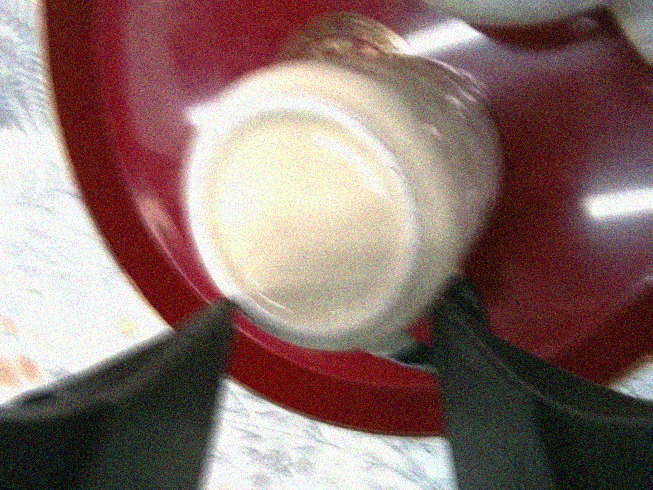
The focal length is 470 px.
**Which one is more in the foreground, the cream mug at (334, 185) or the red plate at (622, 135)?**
Pretty sure it's the cream mug.

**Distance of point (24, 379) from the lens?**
Close to 39.7 centimetres.

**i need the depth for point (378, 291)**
11.9 centimetres from the camera.

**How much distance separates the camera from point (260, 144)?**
Maybe 12.1 centimetres.

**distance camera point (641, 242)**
That's 17.0 centimetres.

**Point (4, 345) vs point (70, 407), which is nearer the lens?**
Point (70, 407) is closest.

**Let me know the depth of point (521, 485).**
It's 7.4 centimetres away.

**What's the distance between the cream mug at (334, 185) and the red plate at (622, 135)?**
I'd say 11.4 centimetres.

